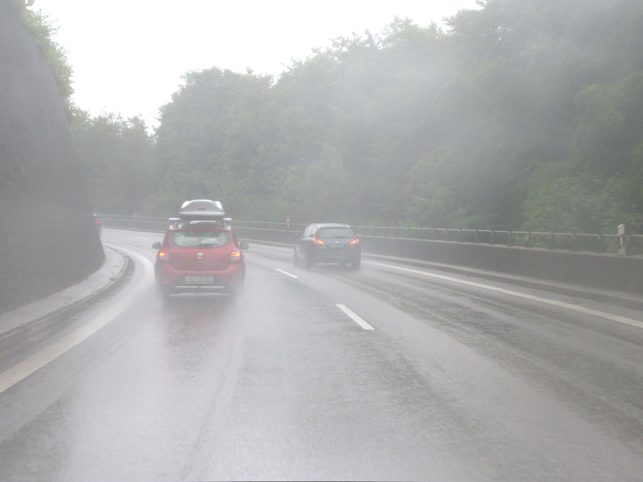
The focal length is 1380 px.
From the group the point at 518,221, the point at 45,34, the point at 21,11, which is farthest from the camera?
the point at 518,221

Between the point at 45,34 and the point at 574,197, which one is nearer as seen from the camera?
the point at 45,34

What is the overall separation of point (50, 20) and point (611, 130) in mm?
20613

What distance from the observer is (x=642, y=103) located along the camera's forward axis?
49.0 meters

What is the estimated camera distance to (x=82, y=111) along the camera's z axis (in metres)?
59.7

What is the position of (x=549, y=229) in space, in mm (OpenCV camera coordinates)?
(8837, -421, 53599)

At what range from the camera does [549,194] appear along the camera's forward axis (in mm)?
54143

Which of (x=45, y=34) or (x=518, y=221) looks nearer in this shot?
(x=45, y=34)

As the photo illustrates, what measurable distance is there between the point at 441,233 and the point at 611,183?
19554mm

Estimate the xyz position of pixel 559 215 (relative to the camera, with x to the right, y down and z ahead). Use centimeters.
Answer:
(833, -87, 4838)

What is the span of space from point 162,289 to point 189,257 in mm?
756

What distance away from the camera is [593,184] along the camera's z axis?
4668 centimetres

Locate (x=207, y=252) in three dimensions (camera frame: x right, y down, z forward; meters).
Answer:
(-2.06, 0.21, 24.95)

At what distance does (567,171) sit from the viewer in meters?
53.9

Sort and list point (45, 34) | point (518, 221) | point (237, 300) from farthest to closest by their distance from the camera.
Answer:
point (518, 221)
point (45, 34)
point (237, 300)

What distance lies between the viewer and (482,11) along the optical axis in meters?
76.4

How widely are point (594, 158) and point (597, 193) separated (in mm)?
8563

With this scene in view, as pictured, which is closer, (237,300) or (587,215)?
(237,300)

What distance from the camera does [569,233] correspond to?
45282 millimetres

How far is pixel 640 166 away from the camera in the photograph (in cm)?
5362

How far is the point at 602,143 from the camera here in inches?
1964

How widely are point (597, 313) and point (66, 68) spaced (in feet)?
84.8

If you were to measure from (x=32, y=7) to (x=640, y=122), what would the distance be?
100ft
